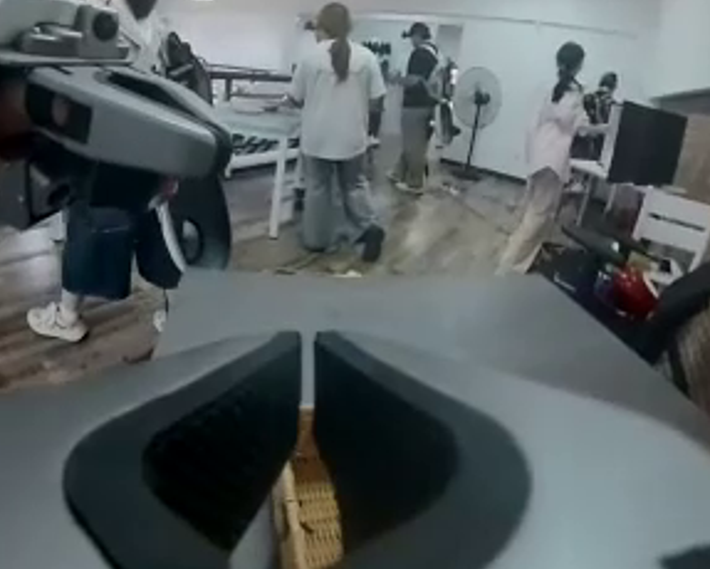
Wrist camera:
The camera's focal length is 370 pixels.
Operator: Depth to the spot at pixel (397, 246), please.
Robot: 290.8 centimeters from the camera.
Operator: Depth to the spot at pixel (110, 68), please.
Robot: 16.8 centimeters from the camera.
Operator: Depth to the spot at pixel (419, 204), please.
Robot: 380.6 centimeters from the camera.
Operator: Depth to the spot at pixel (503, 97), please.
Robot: 476.0 centimeters from the camera.
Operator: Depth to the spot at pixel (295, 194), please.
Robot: 342.0 centimeters from the camera.
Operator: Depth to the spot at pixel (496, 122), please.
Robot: 497.6 centimeters from the camera.
